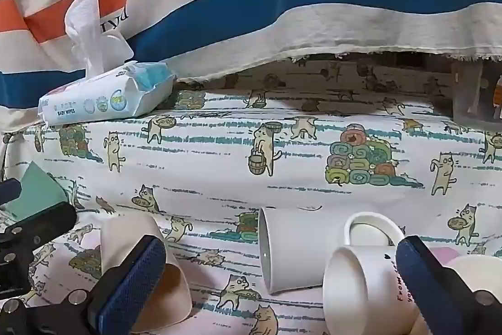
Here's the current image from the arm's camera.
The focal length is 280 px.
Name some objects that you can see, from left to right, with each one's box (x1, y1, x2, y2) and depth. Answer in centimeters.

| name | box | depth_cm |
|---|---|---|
| baby wipes pack | [38, 61, 175, 126] | 29.7 |
| beige cup | [100, 212, 192, 333] | 19.3 |
| white mug | [258, 204, 404, 294] | 21.6 |

